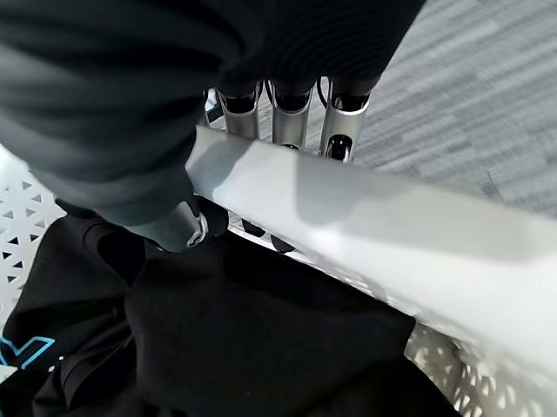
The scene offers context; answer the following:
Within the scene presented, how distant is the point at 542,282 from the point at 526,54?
89.3 cm

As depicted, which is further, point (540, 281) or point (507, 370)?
point (507, 370)

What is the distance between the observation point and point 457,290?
7.2 cm

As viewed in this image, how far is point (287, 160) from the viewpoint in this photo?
0.312 ft

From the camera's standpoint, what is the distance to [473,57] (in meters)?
0.686

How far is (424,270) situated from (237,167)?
6.8 cm

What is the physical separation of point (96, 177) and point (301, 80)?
6.4cm

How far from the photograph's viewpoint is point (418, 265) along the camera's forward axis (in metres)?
0.077

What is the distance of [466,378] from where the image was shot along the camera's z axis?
0.140 metres

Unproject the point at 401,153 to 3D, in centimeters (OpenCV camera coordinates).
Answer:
(34.8, -17.5, 70.9)

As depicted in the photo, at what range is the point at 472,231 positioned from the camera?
72mm

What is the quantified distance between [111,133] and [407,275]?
0.081 m

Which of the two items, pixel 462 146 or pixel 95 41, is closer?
pixel 95 41

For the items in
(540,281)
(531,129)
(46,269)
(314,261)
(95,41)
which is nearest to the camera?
(95,41)

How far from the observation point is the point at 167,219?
9.1 centimetres

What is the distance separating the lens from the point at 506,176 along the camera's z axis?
1.977 feet

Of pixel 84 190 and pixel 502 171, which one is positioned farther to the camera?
pixel 502 171

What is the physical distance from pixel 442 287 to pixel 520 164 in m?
0.739

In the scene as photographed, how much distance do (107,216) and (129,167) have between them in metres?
0.025

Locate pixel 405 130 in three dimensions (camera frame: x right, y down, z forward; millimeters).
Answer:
(361, -235, 717)

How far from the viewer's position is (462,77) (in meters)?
0.686

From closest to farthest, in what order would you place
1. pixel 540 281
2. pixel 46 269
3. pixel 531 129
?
pixel 540 281 → pixel 46 269 → pixel 531 129

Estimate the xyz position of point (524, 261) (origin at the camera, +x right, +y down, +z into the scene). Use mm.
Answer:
(61, 10, 65)
